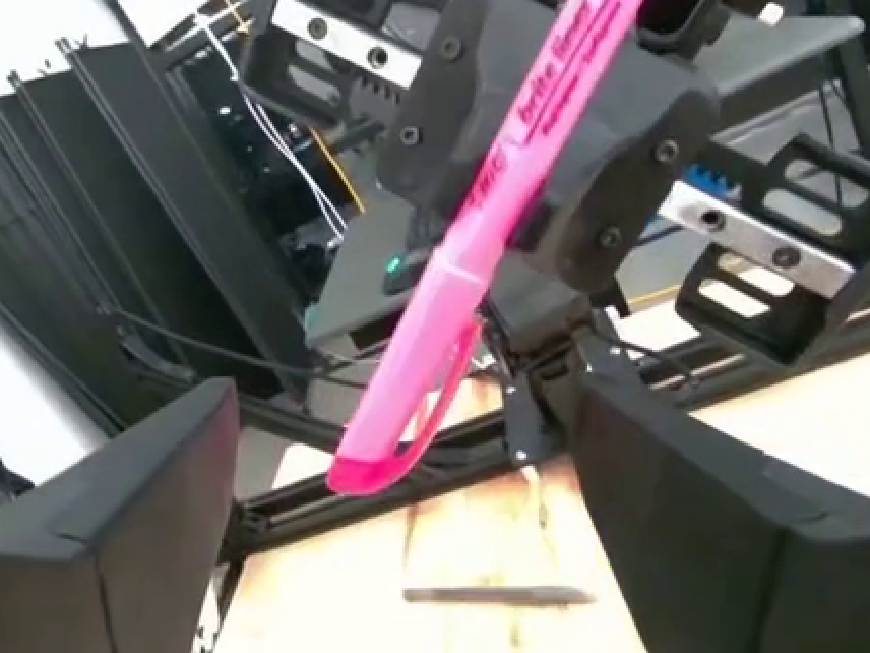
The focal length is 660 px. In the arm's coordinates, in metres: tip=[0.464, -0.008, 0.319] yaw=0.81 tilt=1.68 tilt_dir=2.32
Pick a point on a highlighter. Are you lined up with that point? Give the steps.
Highlighter: at (499, 206)
Going straight down, the gripper lands: below the picture
Error right in the picture: about 0.029 m
Error up in the picture: about 0.007 m
Picture right, in the arm's axes = (cos(yaw), sin(yaw)) = (cos(0.81), sin(0.81)) = (0.689, 0.724)
Picture up, in the arm's axes = (-sin(yaw), cos(yaw)) = (-0.724, 0.689)
Move = error right * picture right + error up * picture up = 0.029 * (0.689, 0.724) + 0.007 * (-0.724, 0.689) = (0.015, 0.026) m
New position = tip + move = (0.464, -0.008) + (0.015, 0.026) = (0.479, 0.018) m
Distance to move = sqrt(0.015^2 + 0.026^2) = 0.030 m
Lined up (within 0.02 m)? 0.030 >= 0.02, so no
